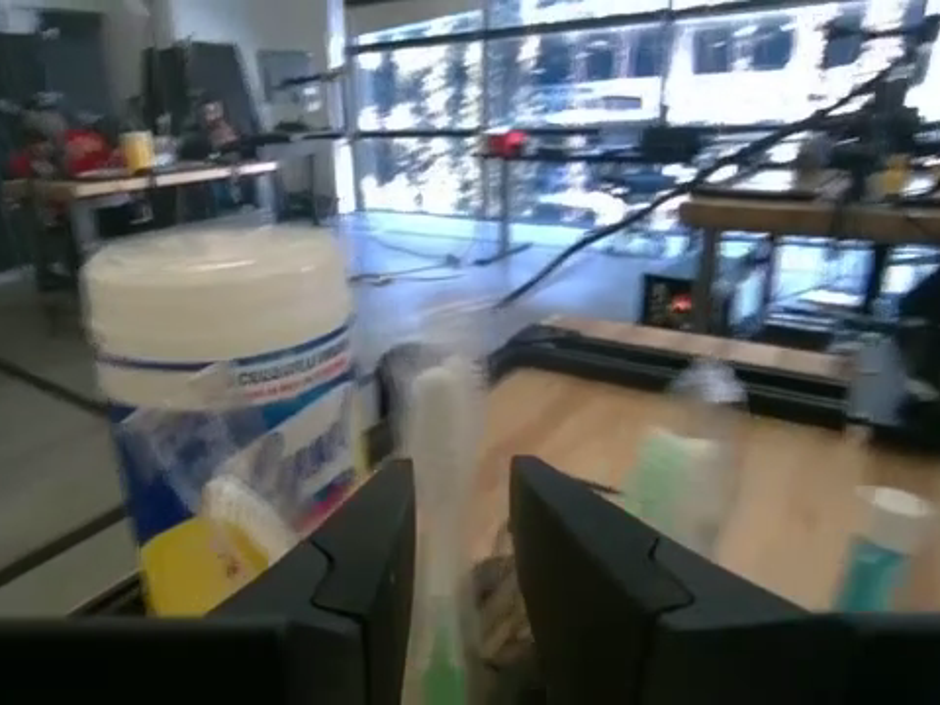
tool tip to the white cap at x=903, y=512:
26.7 cm
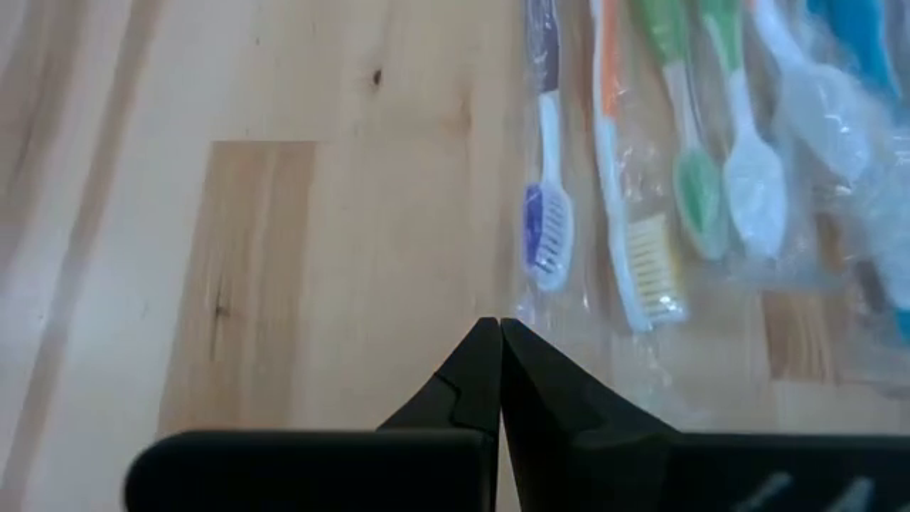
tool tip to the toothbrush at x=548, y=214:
5.0 cm
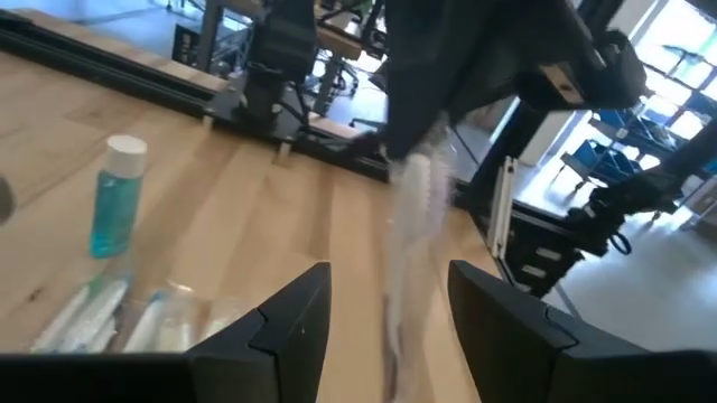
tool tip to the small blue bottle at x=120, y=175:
21.2 cm
